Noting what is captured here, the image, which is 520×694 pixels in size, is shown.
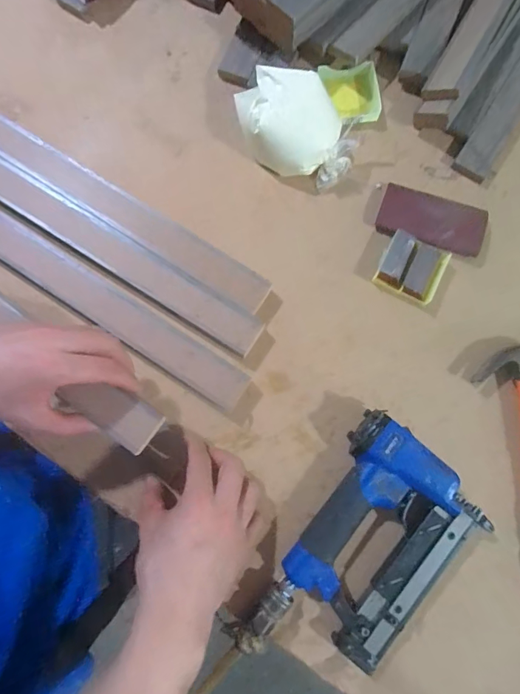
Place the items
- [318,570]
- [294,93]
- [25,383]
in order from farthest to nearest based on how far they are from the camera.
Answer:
1. [294,93]
2. [318,570]
3. [25,383]

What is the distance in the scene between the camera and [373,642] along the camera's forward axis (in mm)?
353

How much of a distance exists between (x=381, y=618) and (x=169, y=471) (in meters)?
0.233

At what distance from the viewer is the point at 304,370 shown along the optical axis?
1.389ft

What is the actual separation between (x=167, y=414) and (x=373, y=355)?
0.225 m

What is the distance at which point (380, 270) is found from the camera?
0.433m

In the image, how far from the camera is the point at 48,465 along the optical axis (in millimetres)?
454

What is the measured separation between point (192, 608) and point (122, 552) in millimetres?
277

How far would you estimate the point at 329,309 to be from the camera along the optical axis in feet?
1.455

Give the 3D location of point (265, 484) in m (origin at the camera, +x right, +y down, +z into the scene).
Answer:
(0.006, 0.137, 0.401)

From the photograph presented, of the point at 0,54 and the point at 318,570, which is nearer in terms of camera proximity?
the point at 318,570

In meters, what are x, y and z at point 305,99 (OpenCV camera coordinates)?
(0.047, -0.257, 0.419)

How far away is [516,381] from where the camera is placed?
1.347 feet

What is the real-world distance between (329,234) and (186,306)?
18.1 cm

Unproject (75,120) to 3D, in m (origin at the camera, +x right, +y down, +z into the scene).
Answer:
(-0.217, -0.265, 0.472)

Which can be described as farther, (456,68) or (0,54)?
(0,54)

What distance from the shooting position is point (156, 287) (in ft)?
1.373

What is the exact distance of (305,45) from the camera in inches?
18.32

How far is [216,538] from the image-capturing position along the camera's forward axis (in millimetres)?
319

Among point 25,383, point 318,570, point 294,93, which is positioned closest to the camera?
point 25,383

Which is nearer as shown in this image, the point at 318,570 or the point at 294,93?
the point at 318,570

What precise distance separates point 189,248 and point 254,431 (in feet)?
0.674

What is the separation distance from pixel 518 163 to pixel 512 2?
0.607ft
